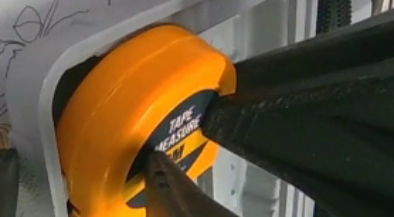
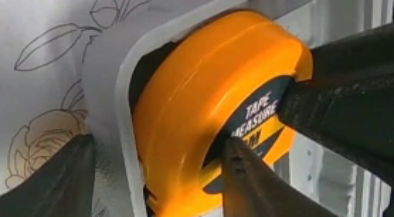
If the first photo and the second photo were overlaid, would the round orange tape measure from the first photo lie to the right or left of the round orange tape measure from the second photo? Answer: Left
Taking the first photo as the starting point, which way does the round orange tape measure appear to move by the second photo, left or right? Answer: Right
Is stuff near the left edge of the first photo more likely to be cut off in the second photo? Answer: No
